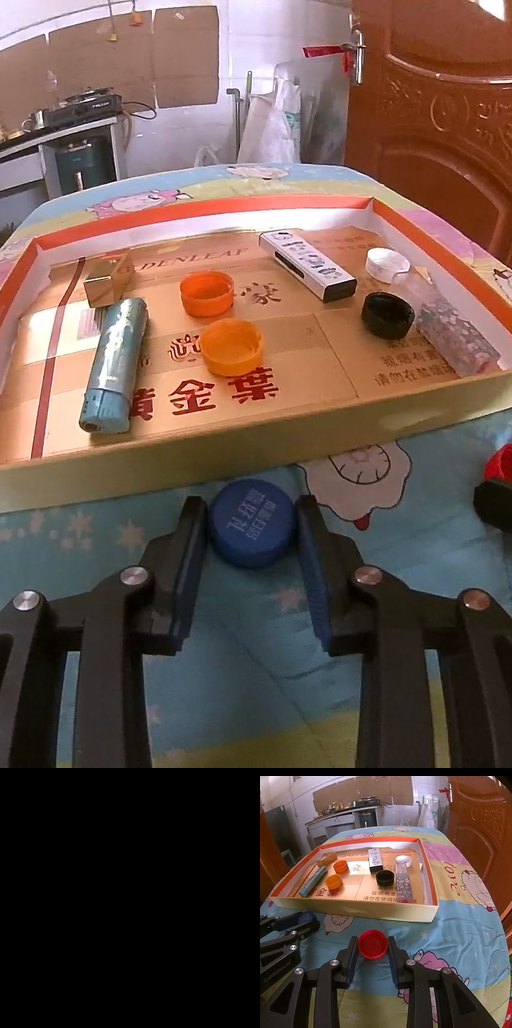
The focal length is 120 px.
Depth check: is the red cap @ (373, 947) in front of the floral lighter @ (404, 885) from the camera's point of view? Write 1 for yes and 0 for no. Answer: 1
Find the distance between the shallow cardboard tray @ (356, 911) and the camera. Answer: Looks like 0.144 m.
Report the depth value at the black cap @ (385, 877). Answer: Close to 0.189 m.
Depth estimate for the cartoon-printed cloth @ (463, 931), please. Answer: 0.130 m.
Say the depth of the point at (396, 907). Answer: Close to 0.128 m.
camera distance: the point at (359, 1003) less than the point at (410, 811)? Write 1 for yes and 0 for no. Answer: 1
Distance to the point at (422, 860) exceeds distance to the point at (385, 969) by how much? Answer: 0.108 m behind.
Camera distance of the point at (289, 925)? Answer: Looks like 0.128 m.
